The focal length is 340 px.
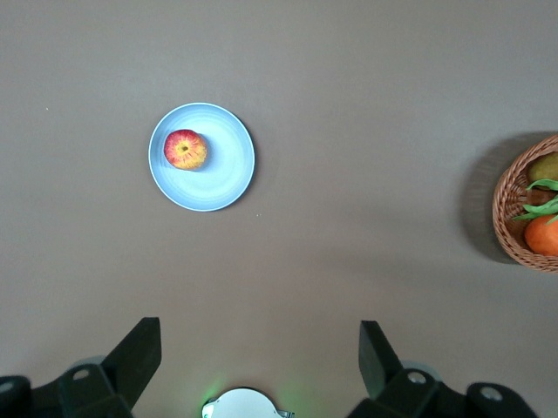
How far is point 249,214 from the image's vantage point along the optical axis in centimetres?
66.4

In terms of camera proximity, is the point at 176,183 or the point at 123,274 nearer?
the point at 176,183

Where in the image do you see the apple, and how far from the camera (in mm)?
[185, 149], 578 mm

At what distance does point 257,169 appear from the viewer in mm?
646

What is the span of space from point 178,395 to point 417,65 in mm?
839

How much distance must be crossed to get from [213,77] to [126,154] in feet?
0.73

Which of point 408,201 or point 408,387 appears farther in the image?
point 408,201

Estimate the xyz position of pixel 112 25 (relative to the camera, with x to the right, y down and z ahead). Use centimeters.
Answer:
(-30.8, -34.1, 61.0)

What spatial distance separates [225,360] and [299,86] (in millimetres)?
585

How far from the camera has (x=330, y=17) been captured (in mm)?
588

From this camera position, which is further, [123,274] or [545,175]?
[123,274]

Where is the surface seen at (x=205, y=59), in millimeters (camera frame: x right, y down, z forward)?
(-139, -279, 612)

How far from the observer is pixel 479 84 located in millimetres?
595

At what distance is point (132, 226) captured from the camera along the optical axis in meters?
0.68

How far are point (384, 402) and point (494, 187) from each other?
66.5 centimetres

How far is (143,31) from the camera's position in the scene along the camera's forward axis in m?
0.61

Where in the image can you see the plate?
[222, 170]

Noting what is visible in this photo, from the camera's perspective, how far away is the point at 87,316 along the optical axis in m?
0.73

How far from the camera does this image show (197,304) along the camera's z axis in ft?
2.32
